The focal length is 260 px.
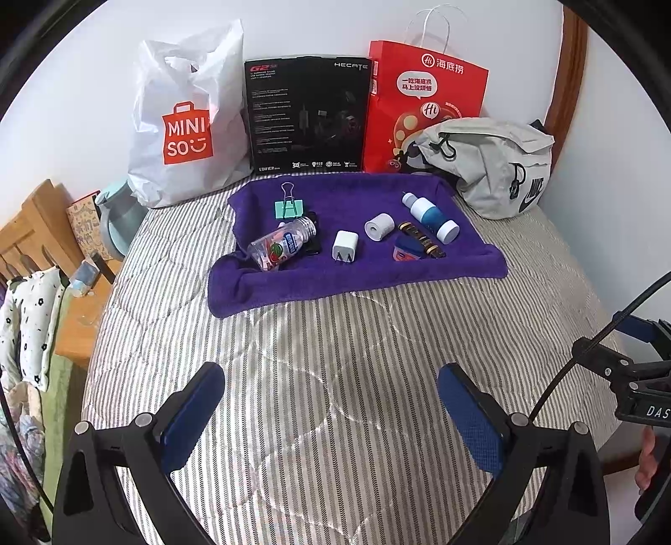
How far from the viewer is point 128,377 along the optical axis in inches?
8.70

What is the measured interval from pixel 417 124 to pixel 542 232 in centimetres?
35.5

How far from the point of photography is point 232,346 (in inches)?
10.15

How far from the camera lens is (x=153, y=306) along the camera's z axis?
0.924 ft

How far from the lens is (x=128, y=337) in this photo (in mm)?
252

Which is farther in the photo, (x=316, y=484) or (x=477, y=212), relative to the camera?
(x=477, y=212)

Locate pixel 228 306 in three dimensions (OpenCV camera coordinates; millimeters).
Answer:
(-114, 17, 269)

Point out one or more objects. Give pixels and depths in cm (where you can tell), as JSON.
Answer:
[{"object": "purple towel", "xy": [369, 277], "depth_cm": 28.6}, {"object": "dark gold-trimmed tube", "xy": [422, 239]}, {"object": "red paper bag", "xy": [424, 105], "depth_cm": 34.6}, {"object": "blue-and-white bottle", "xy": [430, 217], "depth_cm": 34.6}, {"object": "white charger plug", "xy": [345, 246], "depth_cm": 30.6}, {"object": "white roll", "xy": [378, 227], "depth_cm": 33.1}]

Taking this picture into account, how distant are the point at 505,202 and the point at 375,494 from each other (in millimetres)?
477

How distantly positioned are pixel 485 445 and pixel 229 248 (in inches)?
14.17

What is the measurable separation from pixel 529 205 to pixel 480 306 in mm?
326

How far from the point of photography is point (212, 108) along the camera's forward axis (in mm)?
287

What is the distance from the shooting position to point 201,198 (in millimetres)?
422

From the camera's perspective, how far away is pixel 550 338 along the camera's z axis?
265 mm

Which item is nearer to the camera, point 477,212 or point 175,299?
point 175,299

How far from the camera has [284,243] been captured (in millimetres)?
289

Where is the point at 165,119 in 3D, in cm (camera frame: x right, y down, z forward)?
(-26.3, -27.1, 27.4)

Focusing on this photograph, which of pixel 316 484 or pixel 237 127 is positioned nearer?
pixel 316 484
